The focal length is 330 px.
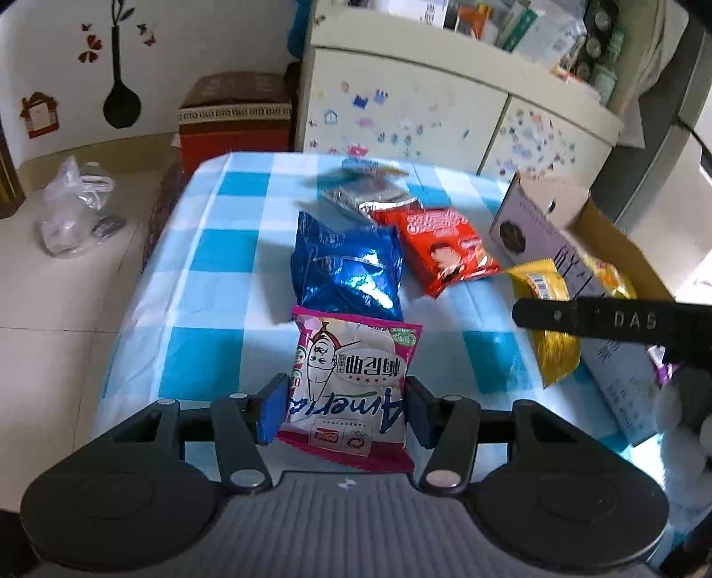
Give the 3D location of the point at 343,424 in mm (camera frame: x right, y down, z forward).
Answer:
(-1, 48, 127)

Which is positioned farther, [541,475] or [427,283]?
[427,283]

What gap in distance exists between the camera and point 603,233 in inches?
13.81

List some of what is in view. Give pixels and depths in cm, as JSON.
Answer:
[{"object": "plastic bag", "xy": [75, 208], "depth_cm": 49.8}, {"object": "blue-checked table", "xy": [213, 248], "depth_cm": 26.9}, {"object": "blue foil packet", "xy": [347, 266], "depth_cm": 21.9}, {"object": "stickered cabinet", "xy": [400, 111], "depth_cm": 36.4}, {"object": "box", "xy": [534, 208], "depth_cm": 27.5}, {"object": "red packet", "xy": [445, 248], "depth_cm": 26.8}]

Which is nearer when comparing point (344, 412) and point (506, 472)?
point (506, 472)

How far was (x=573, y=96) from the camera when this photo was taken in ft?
1.09

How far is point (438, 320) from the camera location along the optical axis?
0.25 metres

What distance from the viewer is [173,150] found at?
0.78 meters

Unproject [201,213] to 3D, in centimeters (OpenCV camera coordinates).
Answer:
(-14.3, -9.0, 29.7)

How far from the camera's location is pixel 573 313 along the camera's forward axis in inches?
4.89

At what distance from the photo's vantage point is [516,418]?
0.08 meters

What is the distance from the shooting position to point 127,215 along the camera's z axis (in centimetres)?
67.4

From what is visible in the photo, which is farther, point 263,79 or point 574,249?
point 263,79

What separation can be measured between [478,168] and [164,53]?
0.79 meters

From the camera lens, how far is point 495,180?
0.45 m

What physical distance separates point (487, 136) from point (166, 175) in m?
0.79

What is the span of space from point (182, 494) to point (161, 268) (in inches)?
9.56

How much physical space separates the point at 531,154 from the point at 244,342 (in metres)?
0.49
